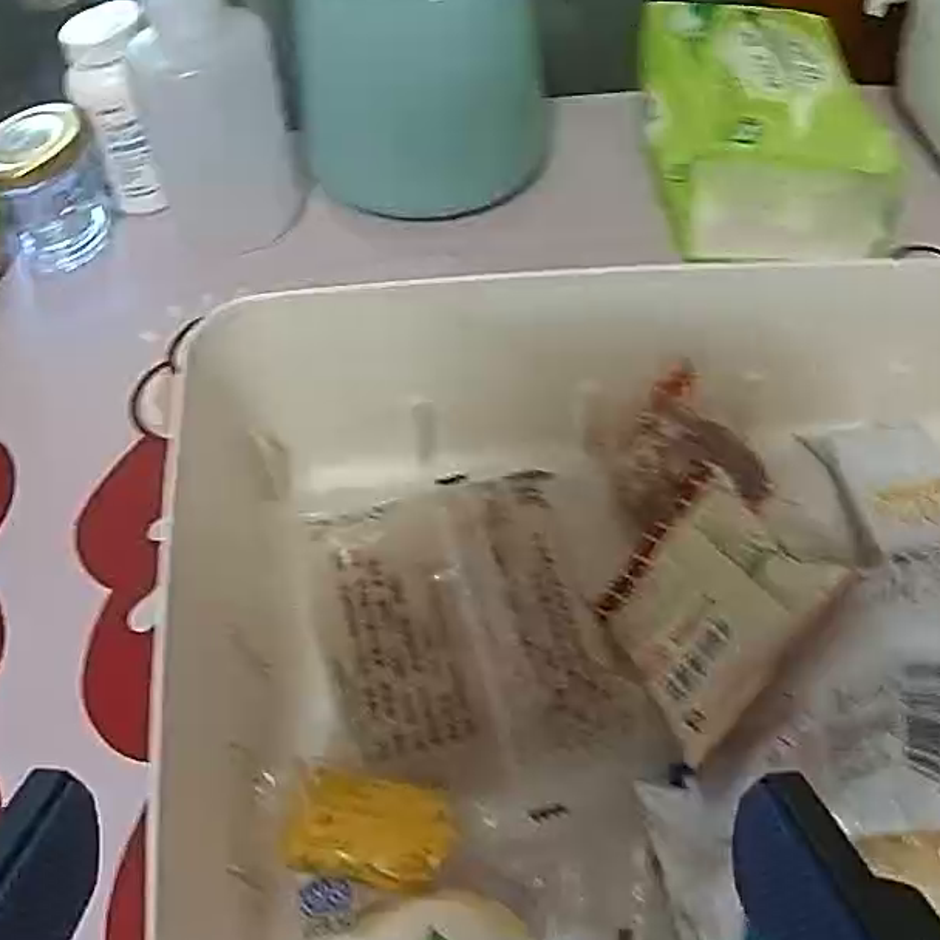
which direction does the barcode need to be dragged to reach the teal canister, right or left?
left
To be placed on the white rectangular bin at (241, 351), does the teal canister have to go down or up in the frame?
down
Would getting the green tissue pack at (766, 129) to the barcode involve moving it closer to the camera or farther from the camera?
closer
does moving the teal canister to the barcode mean bringing it closer to the camera or farther from the camera?
closer
left or right: which way does the white rectangular bin at (241, 351) go to reach the green tissue pack at (766, 129)?
right
